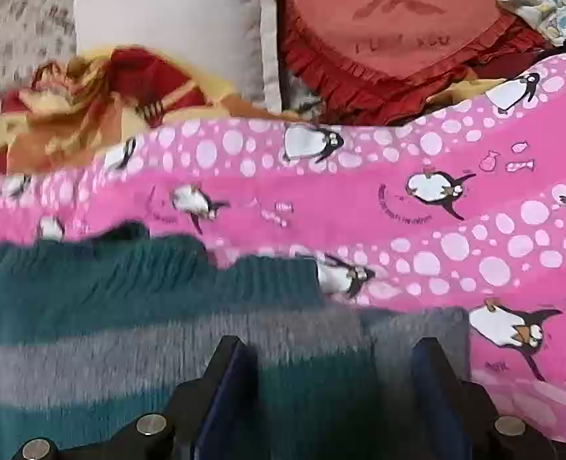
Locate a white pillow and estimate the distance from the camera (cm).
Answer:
[182,8], 56.0 cm

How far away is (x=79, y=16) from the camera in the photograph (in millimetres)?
628

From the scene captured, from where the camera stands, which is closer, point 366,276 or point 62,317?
point 62,317

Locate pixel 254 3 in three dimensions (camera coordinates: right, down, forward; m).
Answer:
(-0.052, -0.345, 0.555)

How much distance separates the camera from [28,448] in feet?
0.219

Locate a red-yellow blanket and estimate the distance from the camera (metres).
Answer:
(91, 102), 0.539 metres

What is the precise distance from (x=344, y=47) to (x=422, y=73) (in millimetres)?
125

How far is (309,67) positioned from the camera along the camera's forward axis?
58.5 centimetres

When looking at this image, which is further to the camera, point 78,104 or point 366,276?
point 78,104

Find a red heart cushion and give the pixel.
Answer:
(394,3)

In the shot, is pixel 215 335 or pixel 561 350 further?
pixel 561 350

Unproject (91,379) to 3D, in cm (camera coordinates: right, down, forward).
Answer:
(-6.7, 5.0, 12.2)

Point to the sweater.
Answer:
(83, 314)

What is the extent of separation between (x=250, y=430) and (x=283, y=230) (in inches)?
7.85

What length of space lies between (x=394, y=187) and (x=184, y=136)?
0.182 meters

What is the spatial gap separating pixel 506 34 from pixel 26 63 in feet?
2.957

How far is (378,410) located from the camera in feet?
0.351

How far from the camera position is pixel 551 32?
410mm

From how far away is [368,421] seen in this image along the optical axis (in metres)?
0.106

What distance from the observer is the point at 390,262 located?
25.9 centimetres

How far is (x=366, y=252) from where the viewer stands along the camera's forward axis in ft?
0.883
